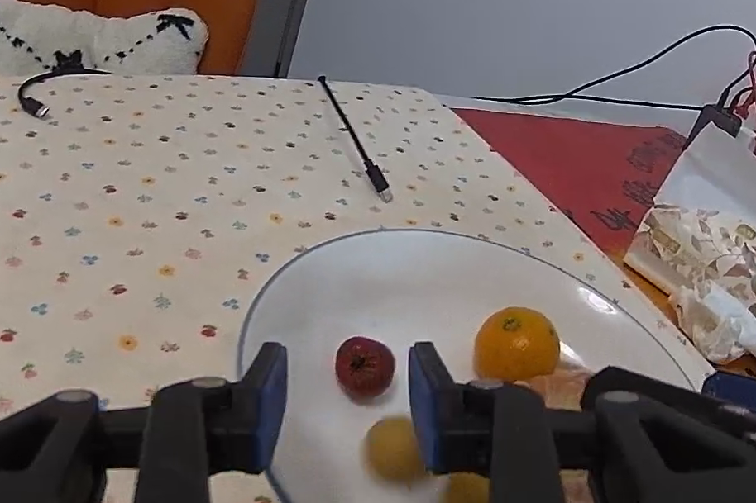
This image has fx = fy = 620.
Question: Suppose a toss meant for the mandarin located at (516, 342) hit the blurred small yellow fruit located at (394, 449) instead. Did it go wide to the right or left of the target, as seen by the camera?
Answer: left

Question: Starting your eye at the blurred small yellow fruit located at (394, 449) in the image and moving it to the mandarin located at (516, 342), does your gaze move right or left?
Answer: right

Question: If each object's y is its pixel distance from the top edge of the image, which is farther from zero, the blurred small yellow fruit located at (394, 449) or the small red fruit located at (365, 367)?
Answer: the blurred small yellow fruit

